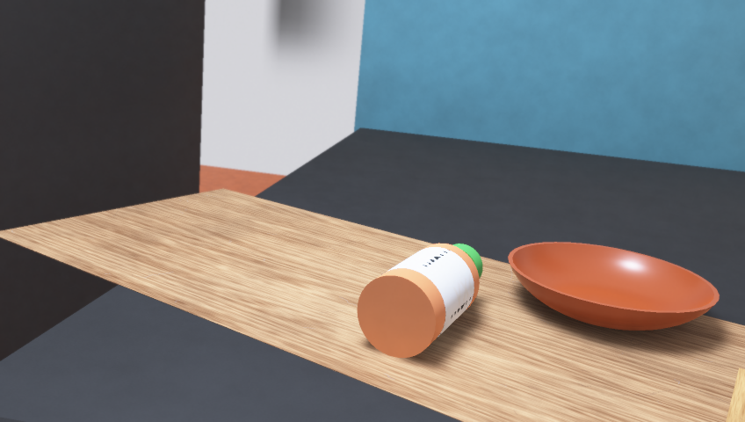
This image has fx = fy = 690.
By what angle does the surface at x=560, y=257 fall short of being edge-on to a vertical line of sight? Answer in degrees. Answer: 41°
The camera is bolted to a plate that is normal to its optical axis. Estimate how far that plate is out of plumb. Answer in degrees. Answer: 14°
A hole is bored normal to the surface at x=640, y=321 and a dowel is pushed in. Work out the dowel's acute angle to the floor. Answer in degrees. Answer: 42°
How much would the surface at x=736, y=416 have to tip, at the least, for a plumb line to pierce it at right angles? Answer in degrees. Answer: 0°
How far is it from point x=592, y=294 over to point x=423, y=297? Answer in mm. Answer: 185 mm
